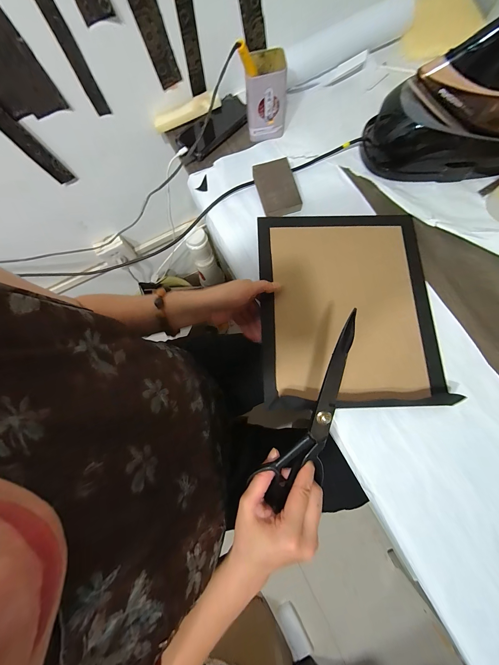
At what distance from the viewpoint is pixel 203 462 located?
27.5 cm

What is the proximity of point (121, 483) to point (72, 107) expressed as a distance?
65.8cm

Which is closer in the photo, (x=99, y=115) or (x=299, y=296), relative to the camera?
(x=299, y=296)

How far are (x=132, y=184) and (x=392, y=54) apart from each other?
679 mm

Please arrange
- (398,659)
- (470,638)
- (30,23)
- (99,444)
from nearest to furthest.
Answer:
(99,444)
(470,638)
(30,23)
(398,659)

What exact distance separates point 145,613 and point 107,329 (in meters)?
0.23

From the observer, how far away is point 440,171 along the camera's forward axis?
1.516ft

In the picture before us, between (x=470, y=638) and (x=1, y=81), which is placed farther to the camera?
(x=1, y=81)

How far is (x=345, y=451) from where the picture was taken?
0.40 meters

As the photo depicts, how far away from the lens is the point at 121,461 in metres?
0.20

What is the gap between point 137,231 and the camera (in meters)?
0.82

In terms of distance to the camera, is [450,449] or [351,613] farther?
[351,613]

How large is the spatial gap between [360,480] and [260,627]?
890 millimetres

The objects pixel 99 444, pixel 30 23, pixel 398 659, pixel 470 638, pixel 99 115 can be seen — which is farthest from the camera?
pixel 398 659

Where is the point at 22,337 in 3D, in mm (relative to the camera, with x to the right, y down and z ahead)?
(-160, 3, 178)

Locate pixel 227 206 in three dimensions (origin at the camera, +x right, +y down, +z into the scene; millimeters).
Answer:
(-45, -255, 510)

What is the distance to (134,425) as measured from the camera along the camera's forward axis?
0.22 m

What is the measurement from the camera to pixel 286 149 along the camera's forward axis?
532 mm

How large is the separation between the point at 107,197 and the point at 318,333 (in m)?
0.65

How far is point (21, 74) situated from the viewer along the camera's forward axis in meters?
0.42

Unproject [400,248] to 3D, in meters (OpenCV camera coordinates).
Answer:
(0.267, -0.148, 0.446)

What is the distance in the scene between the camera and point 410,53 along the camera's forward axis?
0.57m

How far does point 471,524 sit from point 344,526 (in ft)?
2.71
